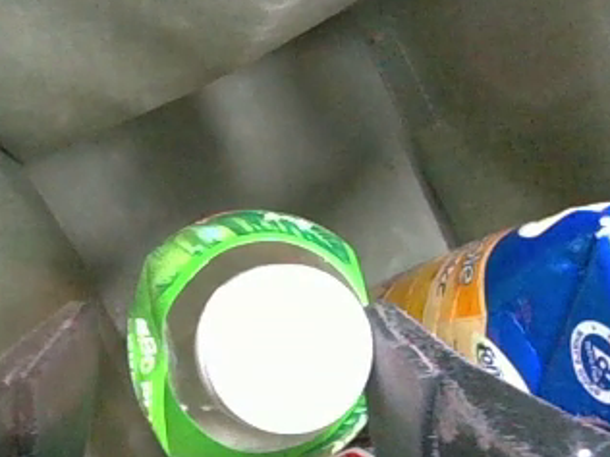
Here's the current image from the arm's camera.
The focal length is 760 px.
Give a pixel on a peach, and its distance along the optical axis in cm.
I don't see the peach anywhere in the frame.
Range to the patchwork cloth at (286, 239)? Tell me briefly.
I can't find the patchwork cloth in this picture.
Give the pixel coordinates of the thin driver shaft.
I don't see the thin driver shaft anywhere in the frame.
